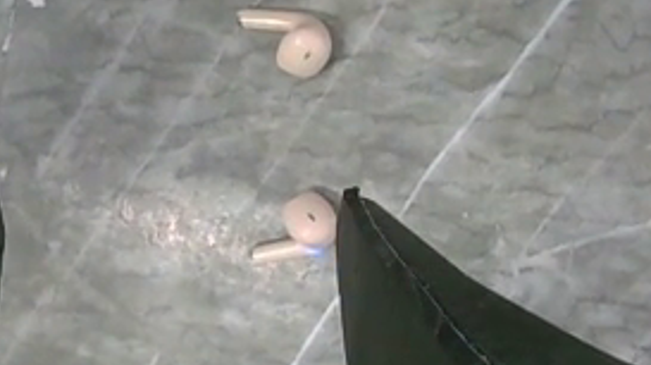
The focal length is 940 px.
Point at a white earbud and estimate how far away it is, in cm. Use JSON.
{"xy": [306, 51], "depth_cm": 27.6}
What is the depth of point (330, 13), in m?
0.285
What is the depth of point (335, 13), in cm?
28.5
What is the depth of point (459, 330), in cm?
9.0
